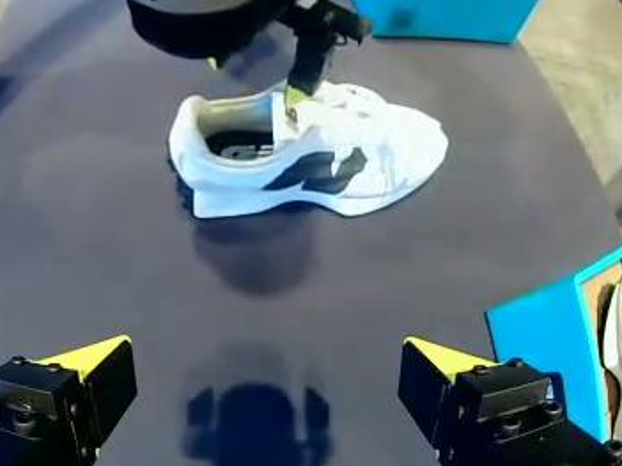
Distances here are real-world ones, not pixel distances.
<question>How far is point [248, 199] located from point [442, 300]?</question>
<answer>22.7 cm</answer>
<question>please estimate depth for point [447, 91]</question>
<answer>48.3 cm</answer>
<question>Between point [248, 199] and point [511, 250], which is nearer the lens?</question>
<answer>Point [248, 199]</answer>
<question>How far from the camera would you say point [481, 346] is?</question>
<answer>36.5 cm</answer>
<question>Give the depth of point [261, 298] relative to the camera.</question>
<answer>35.0 cm</answer>
